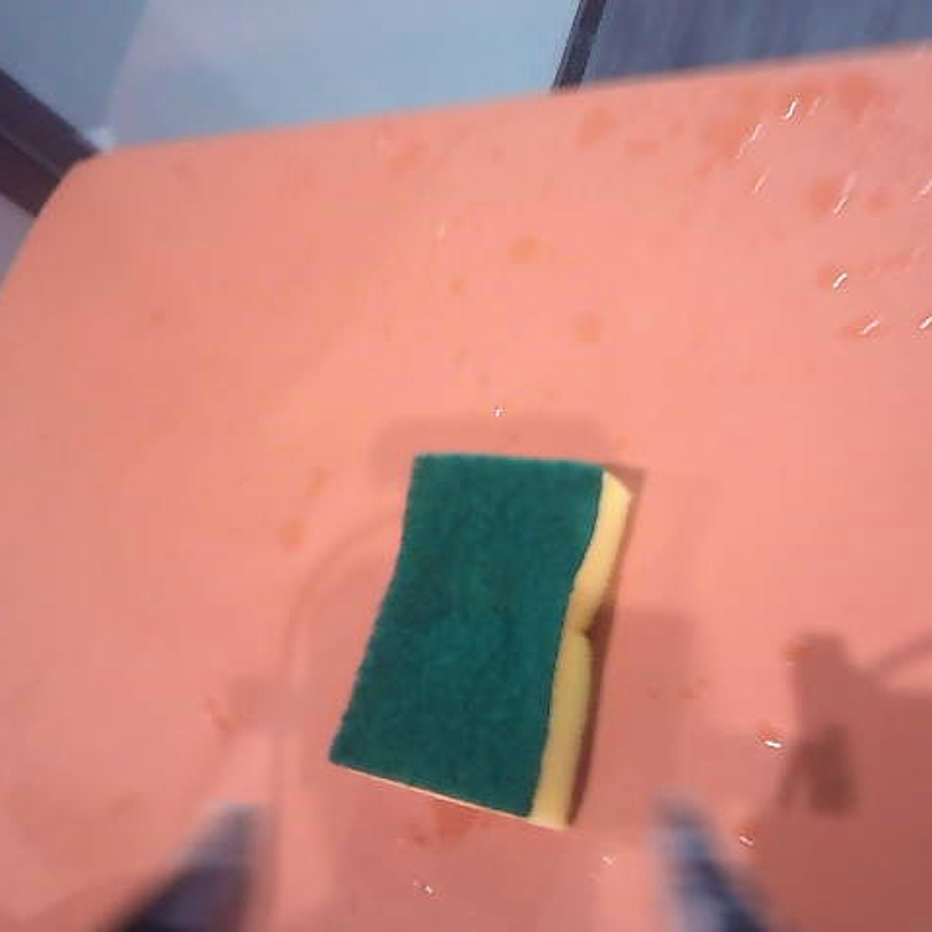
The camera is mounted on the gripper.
Operator: Say the depth of the sponge. Use a full sentence.
Robot: Relative to the camera, the sponge sits at a depth of 25.7cm.
